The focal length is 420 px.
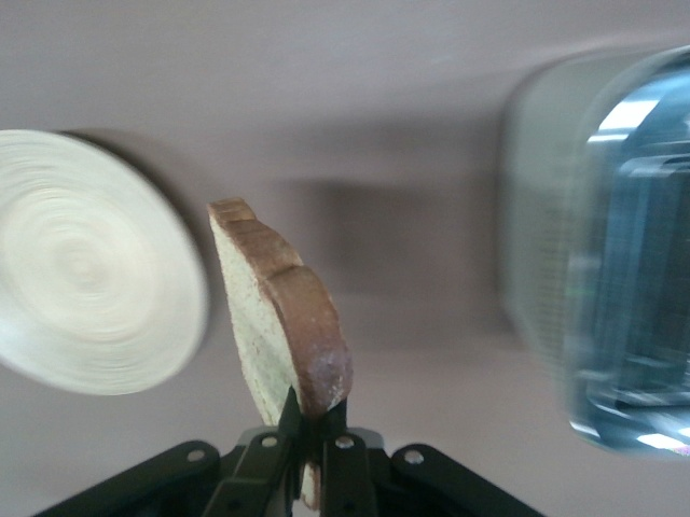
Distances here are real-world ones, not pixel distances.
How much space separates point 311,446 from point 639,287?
21.1 cm

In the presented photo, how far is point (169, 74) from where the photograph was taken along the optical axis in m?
0.38

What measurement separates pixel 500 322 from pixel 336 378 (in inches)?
14.04

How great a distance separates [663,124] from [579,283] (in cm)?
9.0

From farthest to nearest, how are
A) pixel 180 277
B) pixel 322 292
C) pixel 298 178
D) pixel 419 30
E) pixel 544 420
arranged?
pixel 544 420, pixel 180 277, pixel 298 178, pixel 419 30, pixel 322 292

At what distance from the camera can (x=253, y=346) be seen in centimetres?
16.7

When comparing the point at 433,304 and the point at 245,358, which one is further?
the point at 433,304

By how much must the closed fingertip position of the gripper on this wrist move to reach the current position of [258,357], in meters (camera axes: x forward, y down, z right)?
(0.003, -0.021, -0.025)

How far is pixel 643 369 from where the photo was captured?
260mm

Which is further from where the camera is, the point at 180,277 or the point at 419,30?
the point at 180,277

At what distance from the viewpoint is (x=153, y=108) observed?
15.45 inches

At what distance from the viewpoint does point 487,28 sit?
0.34m

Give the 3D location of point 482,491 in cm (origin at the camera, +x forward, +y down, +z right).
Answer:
(9.7, 5.4, 3.1)

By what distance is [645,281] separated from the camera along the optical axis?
0.775 feet

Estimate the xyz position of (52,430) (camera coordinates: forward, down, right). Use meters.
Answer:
(0.573, 0.236, -0.409)

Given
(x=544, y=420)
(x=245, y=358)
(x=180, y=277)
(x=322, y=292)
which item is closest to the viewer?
(x=322, y=292)

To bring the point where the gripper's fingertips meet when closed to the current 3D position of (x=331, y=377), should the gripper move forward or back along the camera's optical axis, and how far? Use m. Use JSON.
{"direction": "back", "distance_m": 0.029}

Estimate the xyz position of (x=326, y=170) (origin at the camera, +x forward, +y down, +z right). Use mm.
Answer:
(401, -86, -21)

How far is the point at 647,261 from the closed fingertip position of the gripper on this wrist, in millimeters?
200

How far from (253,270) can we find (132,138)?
0.34 metres

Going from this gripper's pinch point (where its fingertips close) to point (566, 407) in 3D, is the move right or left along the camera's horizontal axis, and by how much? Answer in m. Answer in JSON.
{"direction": "right", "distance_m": 0.157}

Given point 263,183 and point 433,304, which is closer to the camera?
point 263,183

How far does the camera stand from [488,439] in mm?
514

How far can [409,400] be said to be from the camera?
1.640ft

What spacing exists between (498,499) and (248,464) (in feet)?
0.20

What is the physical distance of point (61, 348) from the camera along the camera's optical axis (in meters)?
0.49

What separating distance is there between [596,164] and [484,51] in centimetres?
18.9
